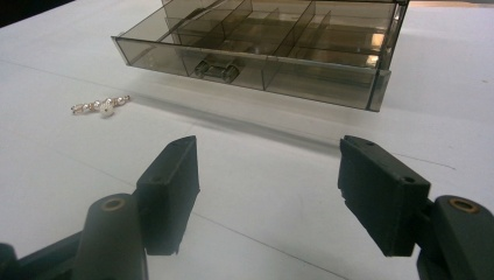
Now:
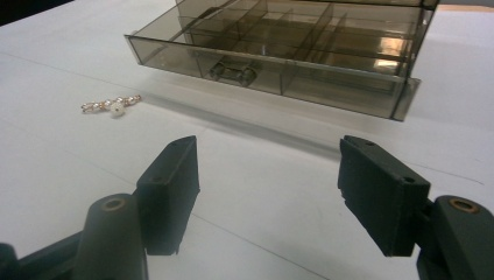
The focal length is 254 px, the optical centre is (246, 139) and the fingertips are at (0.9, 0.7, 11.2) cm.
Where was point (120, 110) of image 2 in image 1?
[109, 110]
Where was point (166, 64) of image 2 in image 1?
[154, 65]
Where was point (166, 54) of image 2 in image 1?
[154, 54]
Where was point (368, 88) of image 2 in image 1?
[347, 81]
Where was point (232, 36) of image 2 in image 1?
[217, 36]
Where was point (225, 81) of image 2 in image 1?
[209, 78]
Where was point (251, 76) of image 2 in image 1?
[233, 73]
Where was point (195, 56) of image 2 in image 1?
[182, 56]
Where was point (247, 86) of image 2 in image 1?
[230, 83]
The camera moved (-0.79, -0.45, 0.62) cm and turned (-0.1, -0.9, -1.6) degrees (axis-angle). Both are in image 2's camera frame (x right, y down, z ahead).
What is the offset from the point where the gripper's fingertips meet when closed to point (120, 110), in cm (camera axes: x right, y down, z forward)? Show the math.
Match in image 1: (109, 110)
Lens distortion: small
Corrected for the turn = (109, 110) rotated by (0.1, 0.9, 1.6) degrees = (115, 106)
Shift in x = 115 − 120 = -5 px, too small to triangulate
Estimated depth ≈ 23.7 cm
Right of the camera = (x − centre x) × depth / focal length = (120 − 246) × 23.7 / 254 = -11.8 cm
Down from the camera = (y − centre y) × depth / focal length = (110 − 139) × 23.7 / 254 = -2.7 cm
Offset = (right, down, depth) − fingertips = (-11.8, -2.7, 23.7) − (0.9, 0.7, 11.2) = (-12.7, -3.4, 12.5) cm
If I closed now, would that point be between the fingertips? no
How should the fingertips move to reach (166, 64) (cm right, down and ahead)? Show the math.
Match in image 1: (154, 65)
Lens distortion: small
Corrected for the turn = (154, 65) rotated by (0.1, 0.9, 1.6) degrees = (161, 62)
Shift in x = 161 − 166 = -5 px, too small to triangulate
Estimated depth ≈ 22.5 cm
Right of the camera = (x − centre x) × depth / focal length = (166 − 246) × 22.5 / 254 = -7.1 cm
Down from the camera = (y − centre y) × depth / focal length = (64 − 139) × 22.5 / 254 = -6.6 cm
Offset = (right, down, depth) − fingertips = (-7.1, -6.6, 22.5) − (0.9, 0.7, 11.2) = (-8.0, -7.3, 11.3) cm
If I closed now, would that point be between the fingertips? no
